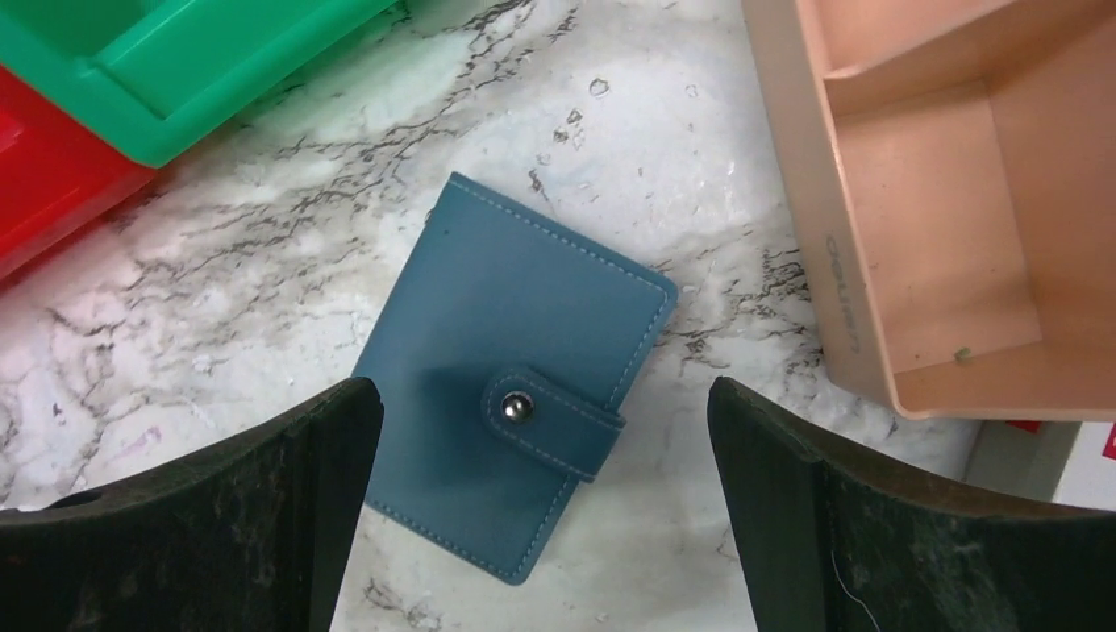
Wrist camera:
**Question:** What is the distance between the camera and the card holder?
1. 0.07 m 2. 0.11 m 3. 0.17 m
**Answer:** 3

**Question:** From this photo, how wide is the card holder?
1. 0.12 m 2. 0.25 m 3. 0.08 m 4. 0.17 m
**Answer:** 3

